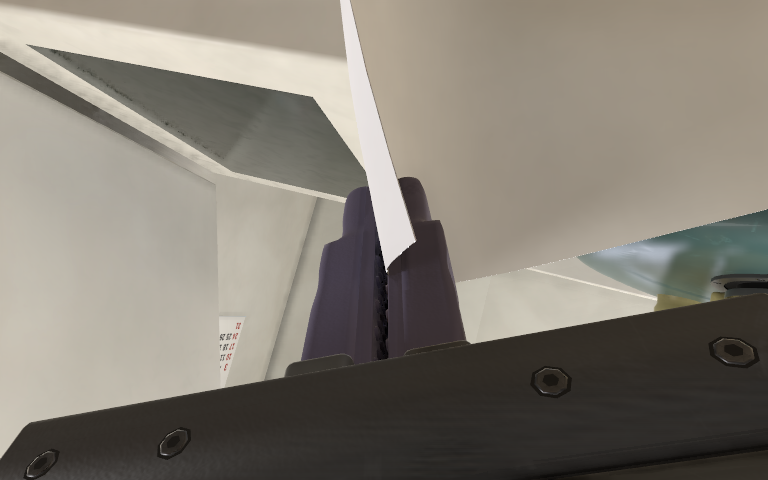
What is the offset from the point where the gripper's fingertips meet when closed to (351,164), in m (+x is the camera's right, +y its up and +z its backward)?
(-0.046, 0.093, -0.494)

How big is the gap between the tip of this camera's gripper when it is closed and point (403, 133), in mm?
51

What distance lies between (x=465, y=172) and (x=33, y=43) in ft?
1.781

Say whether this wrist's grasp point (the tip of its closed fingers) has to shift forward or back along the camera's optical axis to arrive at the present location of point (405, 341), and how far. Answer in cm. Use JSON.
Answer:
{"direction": "back", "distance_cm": 6.6}

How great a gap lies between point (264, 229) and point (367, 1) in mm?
1520

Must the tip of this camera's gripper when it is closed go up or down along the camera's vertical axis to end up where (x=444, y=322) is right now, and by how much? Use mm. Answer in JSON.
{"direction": "down", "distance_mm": 25}

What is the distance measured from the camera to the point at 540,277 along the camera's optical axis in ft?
6.059

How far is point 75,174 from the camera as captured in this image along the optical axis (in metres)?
0.631

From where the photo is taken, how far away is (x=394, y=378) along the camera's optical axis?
0.210 feet

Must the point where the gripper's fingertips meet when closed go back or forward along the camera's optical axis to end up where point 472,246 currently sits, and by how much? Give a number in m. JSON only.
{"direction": "forward", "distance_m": 0.035}

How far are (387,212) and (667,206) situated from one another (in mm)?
150

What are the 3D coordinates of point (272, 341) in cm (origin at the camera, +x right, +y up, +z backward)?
(-46.4, -42.3, -196.5)

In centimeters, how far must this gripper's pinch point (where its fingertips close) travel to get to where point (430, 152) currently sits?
5.3

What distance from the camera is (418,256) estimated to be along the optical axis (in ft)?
0.354

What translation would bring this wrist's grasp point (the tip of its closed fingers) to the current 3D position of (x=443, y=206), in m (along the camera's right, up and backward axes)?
(0.022, 0.003, -0.037)

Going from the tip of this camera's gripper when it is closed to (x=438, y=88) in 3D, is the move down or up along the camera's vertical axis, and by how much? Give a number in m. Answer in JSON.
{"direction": "up", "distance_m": 0.056}

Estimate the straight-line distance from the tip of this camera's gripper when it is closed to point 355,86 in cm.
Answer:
7.0

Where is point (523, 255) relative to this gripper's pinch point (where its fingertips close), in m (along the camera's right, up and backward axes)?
(0.053, -0.016, -0.034)

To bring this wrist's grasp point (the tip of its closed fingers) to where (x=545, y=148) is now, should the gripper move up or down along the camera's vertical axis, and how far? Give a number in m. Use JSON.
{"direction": "up", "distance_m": 0.028}

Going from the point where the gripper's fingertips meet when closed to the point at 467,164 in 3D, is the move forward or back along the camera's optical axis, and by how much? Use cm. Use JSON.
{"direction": "forward", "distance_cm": 4.4}
